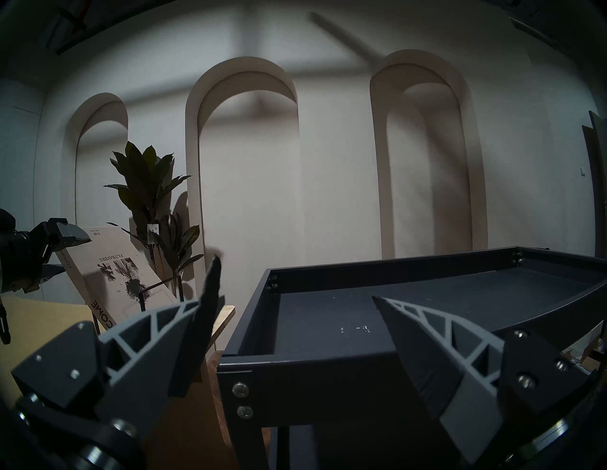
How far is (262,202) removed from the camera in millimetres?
1724

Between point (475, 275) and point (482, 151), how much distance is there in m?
1.467

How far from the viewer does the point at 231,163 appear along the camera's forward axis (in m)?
1.723

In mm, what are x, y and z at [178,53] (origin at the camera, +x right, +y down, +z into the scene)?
(-937, -1389, 1516)

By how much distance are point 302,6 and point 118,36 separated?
65.90 inches

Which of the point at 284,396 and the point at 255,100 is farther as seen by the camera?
the point at 255,100

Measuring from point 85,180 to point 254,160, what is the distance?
160.1 cm

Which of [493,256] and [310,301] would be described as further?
[493,256]

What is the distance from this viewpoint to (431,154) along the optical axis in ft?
5.464

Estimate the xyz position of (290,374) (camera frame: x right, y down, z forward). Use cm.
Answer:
(-0.7, 10.1, 15.9)

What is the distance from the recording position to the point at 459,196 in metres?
1.665

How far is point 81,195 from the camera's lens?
1773 mm

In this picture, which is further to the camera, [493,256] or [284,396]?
[493,256]

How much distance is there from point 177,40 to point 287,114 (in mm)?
1086

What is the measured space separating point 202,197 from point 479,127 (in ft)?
7.010

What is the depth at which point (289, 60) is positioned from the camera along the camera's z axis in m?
1.495

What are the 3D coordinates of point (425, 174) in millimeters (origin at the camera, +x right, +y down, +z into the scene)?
(945, -450, 1673)

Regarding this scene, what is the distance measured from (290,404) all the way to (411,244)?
5.756 feet

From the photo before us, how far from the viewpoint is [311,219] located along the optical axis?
5.020ft

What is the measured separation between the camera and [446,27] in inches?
56.48

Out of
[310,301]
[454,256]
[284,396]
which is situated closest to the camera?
[284,396]

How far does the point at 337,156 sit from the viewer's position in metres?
1.508

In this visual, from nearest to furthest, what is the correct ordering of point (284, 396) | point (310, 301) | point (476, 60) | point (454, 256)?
point (284, 396) < point (310, 301) < point (454, 256) < point (476, 60)
